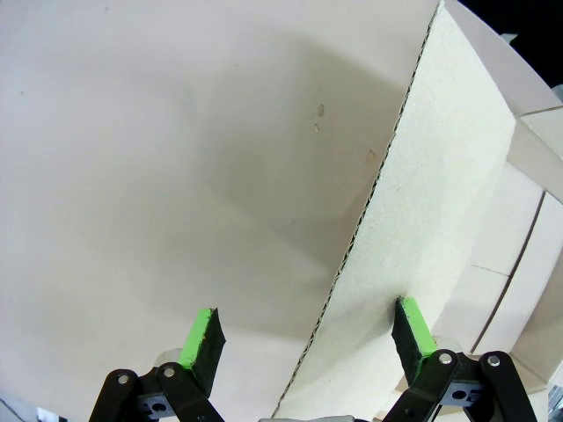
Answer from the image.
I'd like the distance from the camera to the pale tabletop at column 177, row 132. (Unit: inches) About 8.7 inches
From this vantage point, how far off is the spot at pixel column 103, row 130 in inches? About 8.2 inches
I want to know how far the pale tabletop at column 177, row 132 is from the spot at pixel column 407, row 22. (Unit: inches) About 8.7 inches
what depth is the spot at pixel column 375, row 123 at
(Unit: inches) About 10.0 inches
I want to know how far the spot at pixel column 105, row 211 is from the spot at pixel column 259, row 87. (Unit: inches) About 6.1 inches
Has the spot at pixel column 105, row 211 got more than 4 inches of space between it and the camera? Yes
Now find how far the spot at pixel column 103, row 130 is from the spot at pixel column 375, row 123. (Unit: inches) About 8.7 inches
